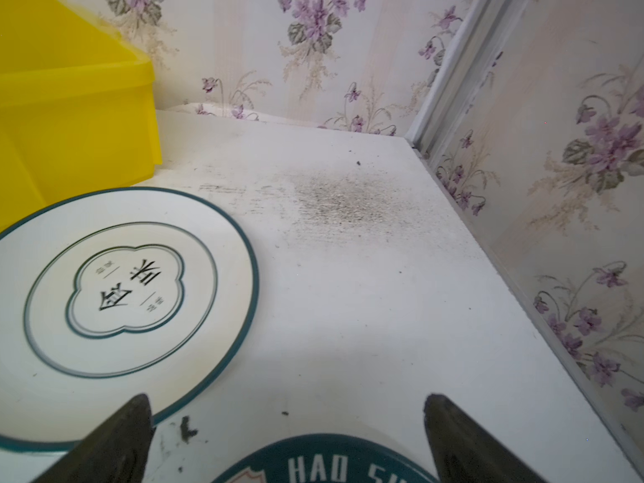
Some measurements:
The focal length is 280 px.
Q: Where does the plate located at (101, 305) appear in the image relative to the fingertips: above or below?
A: above
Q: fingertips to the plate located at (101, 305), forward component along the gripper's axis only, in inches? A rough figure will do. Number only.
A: 4
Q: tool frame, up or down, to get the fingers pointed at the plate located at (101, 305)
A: down
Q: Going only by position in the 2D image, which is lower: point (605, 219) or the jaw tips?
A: the jaw tips
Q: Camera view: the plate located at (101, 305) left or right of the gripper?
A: left
